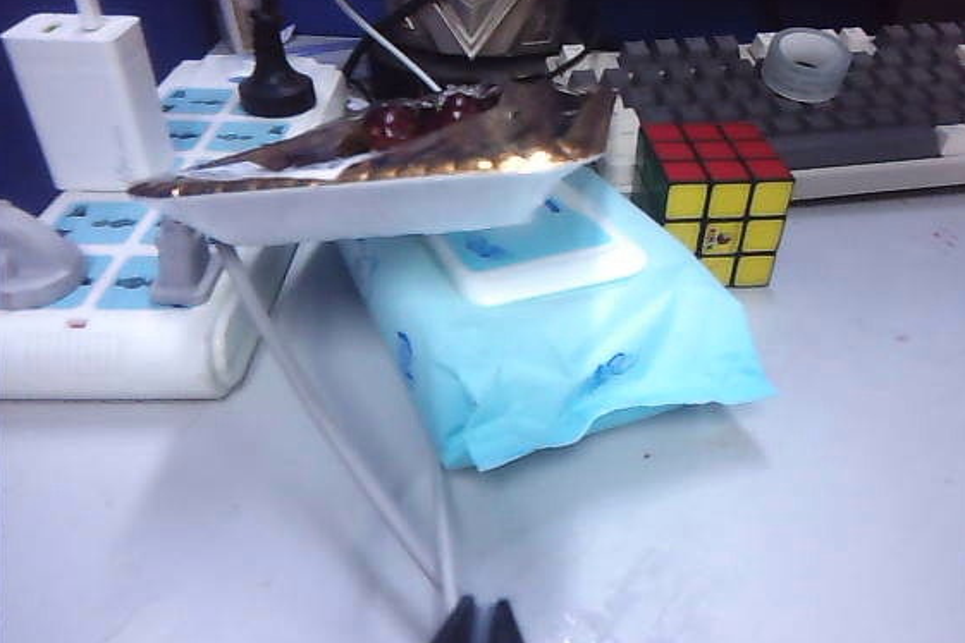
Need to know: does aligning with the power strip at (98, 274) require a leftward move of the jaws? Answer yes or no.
Yes.

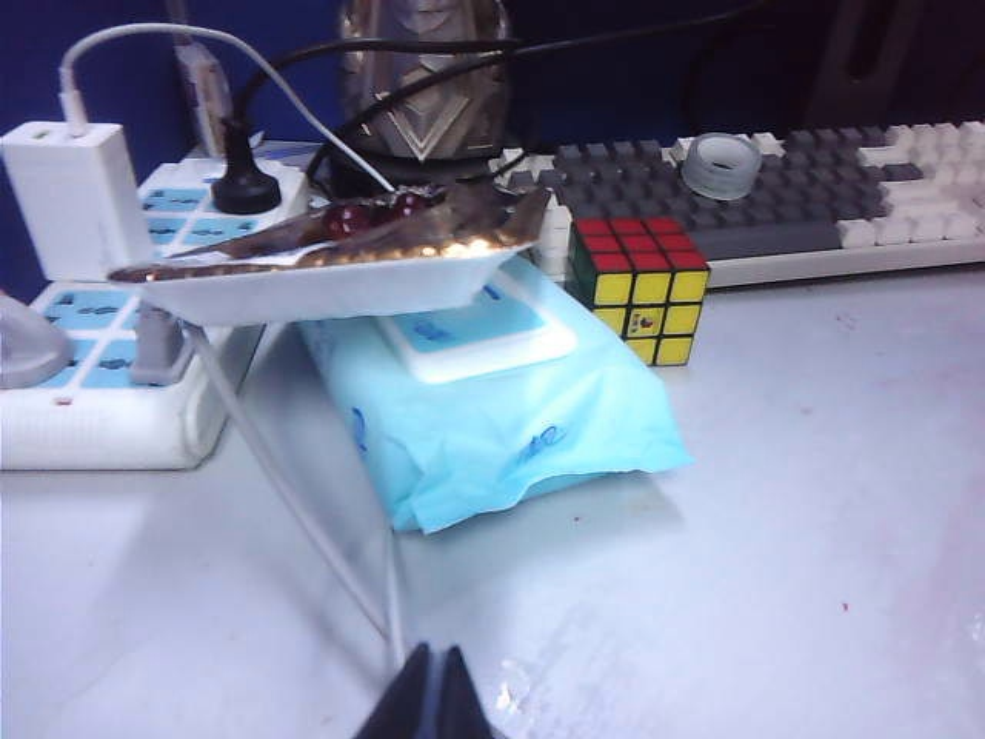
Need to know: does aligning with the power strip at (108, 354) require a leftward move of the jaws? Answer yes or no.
Yes.

